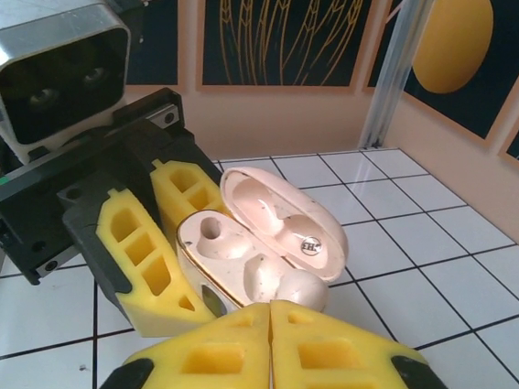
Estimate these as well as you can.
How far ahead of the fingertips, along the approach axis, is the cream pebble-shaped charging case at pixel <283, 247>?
The approach depth from the fingertips to the cream pebble-shaped charging case at pixel <283, 247> is about 3.5 centimetres.

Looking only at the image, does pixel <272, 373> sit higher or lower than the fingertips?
In the image, pixel <272, 373> appears lower than the fingertips.

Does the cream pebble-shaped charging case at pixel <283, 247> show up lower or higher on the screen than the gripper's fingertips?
The cream pebble-shaped charging case at pixel <283, 247> is higher in the shot.

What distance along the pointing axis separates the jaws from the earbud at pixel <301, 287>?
In the pointing direction, the distance still to close between the jaws and the earbud at pixel <301, 287> is 1.3 centimetres.

